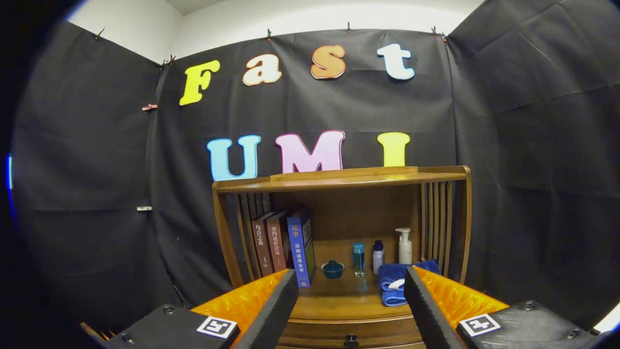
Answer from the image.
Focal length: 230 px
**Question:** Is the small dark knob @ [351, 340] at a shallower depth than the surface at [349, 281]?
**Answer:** yep

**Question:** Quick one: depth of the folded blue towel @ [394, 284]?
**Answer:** 48.4 cm

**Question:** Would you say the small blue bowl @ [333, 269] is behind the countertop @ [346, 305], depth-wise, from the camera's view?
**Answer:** yep

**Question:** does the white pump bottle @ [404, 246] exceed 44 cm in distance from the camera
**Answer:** yep

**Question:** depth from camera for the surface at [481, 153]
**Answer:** 89.4 cm

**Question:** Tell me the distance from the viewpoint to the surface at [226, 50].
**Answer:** 120.2 cm

